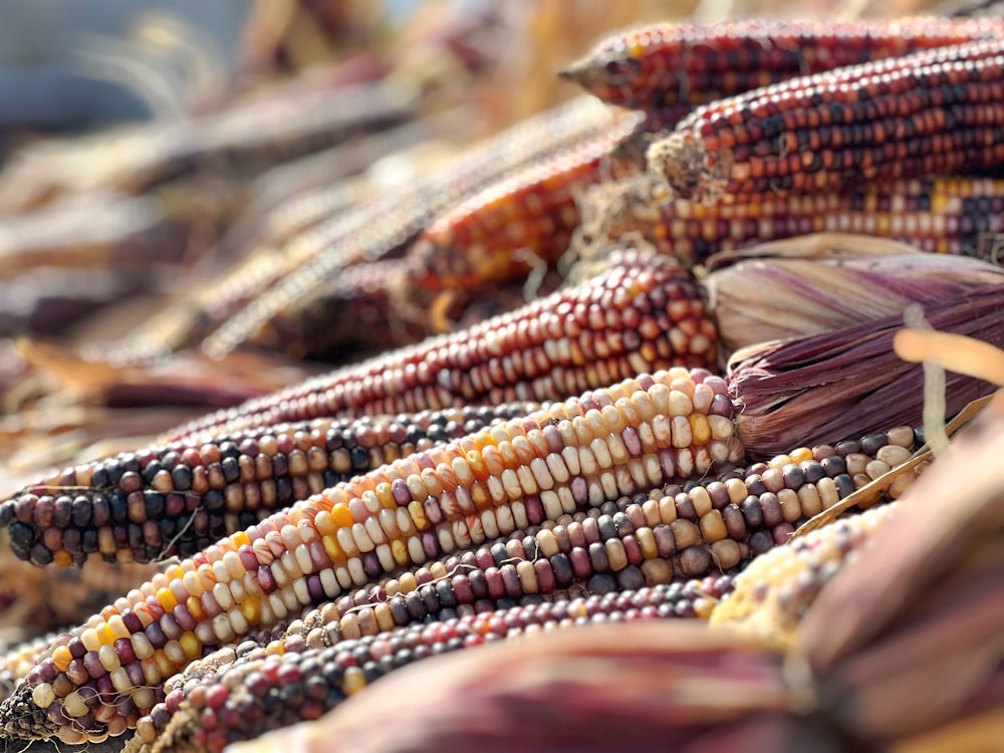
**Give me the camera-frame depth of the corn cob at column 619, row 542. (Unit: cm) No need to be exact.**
35 cm

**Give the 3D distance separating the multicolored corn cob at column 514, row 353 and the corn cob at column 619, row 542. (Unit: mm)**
88 mm

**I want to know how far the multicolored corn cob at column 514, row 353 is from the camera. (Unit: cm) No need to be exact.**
42 cm

